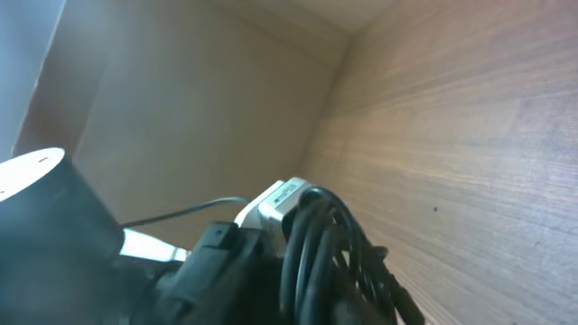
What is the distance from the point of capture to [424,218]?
1.157 ft

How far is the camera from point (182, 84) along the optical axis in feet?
2.691

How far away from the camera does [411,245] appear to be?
0.355 meters

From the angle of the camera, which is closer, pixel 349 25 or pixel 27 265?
pixel 27 265

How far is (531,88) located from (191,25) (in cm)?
78.8

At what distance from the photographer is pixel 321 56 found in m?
0.863

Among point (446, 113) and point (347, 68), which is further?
point (347, 68)

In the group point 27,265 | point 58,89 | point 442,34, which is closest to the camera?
point 27,265

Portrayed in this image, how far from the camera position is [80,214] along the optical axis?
0.452 ft

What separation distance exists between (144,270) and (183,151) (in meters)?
0.721

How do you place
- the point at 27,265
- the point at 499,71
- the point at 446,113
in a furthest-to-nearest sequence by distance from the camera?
the point at 446,113, the point at 499,71, the point at 27,265

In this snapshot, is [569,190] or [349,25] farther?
[349,25]

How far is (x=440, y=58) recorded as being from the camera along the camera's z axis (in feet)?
1.441

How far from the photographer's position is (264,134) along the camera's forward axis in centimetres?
86.0

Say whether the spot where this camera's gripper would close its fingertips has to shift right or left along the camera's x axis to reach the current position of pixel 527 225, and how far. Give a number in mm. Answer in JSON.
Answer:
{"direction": "right", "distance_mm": 204}

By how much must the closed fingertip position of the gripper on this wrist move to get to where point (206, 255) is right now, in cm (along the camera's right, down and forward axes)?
(-3.3, 0.5, 2.7)

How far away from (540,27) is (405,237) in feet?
0.888

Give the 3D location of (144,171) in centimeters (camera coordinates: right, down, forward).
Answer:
(-40.0, 2.9, 82.7)

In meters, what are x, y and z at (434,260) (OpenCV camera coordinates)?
(0.161, 0.107, 0.315)

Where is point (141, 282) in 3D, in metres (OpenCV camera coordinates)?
(-0.073, 0.060, 0.146)

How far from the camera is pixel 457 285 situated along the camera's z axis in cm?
28.1

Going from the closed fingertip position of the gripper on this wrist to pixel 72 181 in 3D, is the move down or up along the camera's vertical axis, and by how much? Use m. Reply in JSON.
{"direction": "up", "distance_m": 0.025}

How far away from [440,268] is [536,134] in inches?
6.23

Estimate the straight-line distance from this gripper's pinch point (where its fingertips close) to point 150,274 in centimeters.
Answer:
9.1

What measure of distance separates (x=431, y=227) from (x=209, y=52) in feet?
2.385

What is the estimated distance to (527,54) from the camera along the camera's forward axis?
0.304 meters

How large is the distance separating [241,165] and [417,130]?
54.1 cm
